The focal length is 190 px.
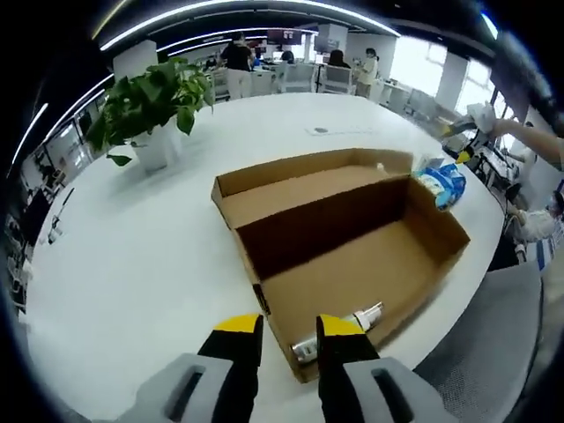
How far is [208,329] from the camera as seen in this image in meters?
0.195

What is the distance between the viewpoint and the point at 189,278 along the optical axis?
23.5 cm

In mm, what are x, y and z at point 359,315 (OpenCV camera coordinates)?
(78, 98, 186)

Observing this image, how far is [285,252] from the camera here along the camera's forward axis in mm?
240

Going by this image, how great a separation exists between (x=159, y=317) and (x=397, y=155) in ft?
1.542

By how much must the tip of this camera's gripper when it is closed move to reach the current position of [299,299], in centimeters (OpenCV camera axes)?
(1.3, 3.8, 9.9)

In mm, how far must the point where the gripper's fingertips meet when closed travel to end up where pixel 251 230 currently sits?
89

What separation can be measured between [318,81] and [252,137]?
3149 mm

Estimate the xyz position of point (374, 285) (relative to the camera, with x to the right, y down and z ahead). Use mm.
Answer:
(119, 78, 234)

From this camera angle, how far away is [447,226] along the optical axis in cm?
21.6

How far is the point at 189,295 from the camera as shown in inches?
8.65

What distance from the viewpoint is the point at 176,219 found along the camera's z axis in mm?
297

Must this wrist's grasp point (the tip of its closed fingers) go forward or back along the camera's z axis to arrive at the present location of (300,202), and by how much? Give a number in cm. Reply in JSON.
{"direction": "forward", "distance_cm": 8.2}

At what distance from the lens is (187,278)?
0.769 feet

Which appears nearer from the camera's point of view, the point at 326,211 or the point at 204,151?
the point at 326,211

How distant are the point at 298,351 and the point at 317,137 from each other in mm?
514

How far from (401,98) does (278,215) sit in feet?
15.707

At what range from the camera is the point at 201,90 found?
1.105 ft

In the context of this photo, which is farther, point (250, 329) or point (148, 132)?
point (148, 132)

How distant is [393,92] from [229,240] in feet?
15.976

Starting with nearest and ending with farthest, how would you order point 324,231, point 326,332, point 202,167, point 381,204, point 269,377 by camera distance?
point 326,332
point 269,377
point 324,231
point 381,204
point 202,167

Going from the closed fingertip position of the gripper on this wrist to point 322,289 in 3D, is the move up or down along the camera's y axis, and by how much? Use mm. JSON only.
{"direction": "down", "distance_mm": 28}

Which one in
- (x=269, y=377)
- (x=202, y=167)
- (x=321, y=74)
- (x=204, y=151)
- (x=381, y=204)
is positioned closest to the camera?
(x=269, y=377)

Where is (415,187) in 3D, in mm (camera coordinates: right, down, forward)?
(208, -70, 253)

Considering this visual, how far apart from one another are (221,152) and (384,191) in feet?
1.305

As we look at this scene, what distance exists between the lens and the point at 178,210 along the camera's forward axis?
1.020 ft

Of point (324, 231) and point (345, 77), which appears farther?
point (345, 77)
